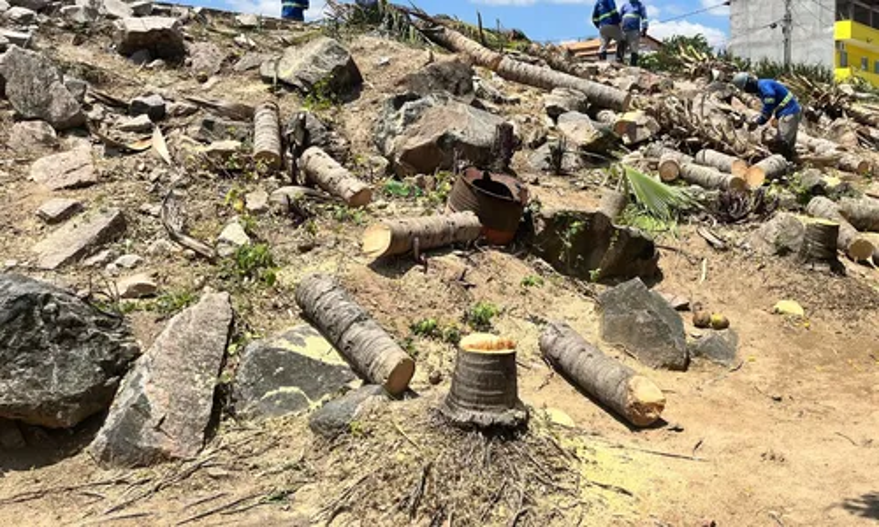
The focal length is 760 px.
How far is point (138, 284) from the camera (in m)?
5.453
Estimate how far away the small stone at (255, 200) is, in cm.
695.7
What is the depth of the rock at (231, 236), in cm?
618.4
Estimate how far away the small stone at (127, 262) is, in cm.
588.1
